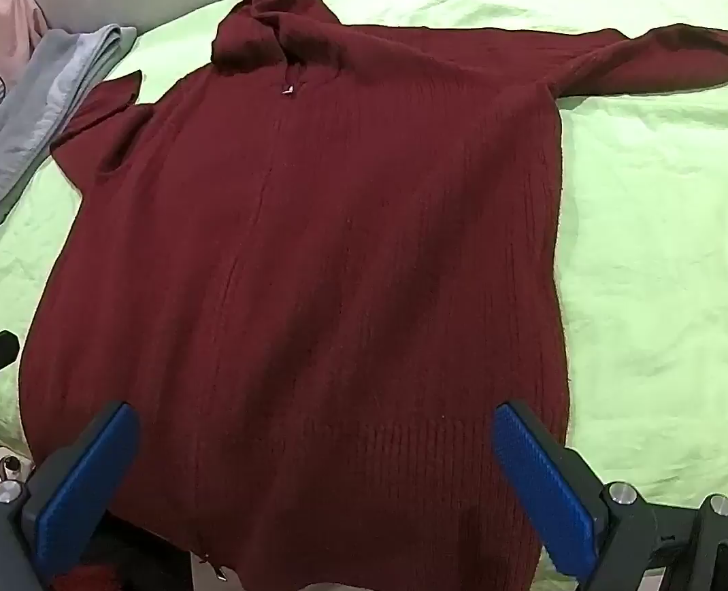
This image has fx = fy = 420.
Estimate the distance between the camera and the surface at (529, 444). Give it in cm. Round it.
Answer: 10 centimetres.
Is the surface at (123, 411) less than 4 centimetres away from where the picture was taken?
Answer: No.
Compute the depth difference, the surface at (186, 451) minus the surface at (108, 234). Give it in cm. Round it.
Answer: -12 centimetres.
